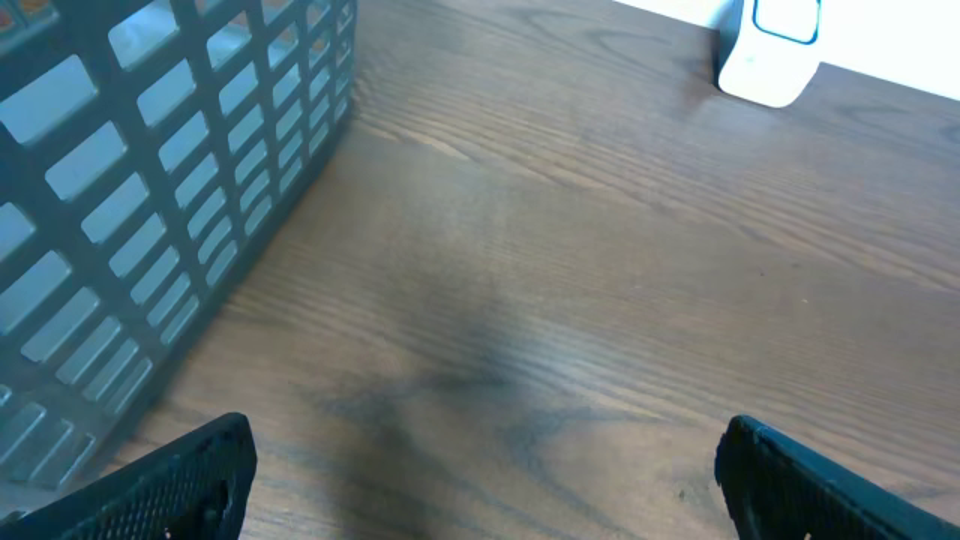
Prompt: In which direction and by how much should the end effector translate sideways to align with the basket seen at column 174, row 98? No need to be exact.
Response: 4 inches to the left.

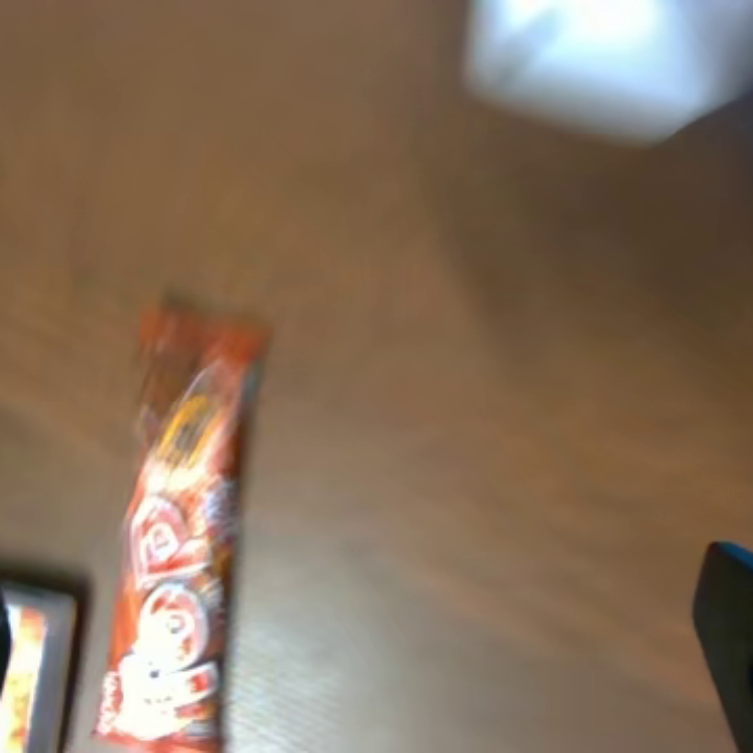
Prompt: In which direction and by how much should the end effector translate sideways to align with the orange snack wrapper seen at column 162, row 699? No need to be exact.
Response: 3 inches to the left.

